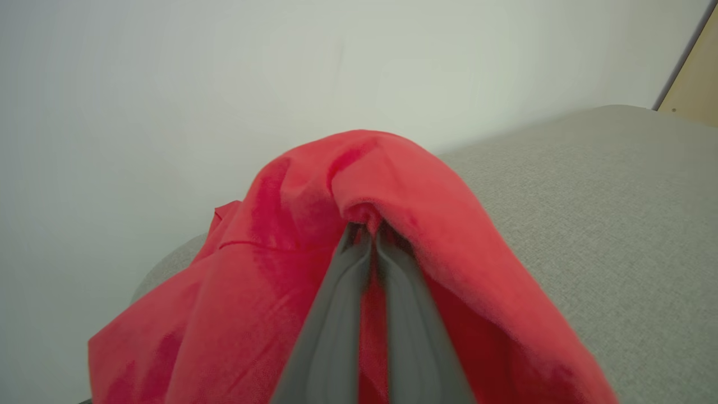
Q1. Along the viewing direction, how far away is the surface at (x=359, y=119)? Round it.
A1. Maybe 38 centimeters.

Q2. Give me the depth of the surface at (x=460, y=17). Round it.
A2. Roughly 35 centimeters.

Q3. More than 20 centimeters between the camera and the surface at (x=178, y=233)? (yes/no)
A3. Yes.

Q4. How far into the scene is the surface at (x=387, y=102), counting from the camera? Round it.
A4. I'd say 38 centimeters.

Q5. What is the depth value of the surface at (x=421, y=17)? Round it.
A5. Roughly 33 centimeters from the viewpoint.

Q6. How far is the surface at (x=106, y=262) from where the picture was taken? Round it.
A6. About 34 centimeters.

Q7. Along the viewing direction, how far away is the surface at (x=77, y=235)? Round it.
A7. Somewhere near 30 centimeters.

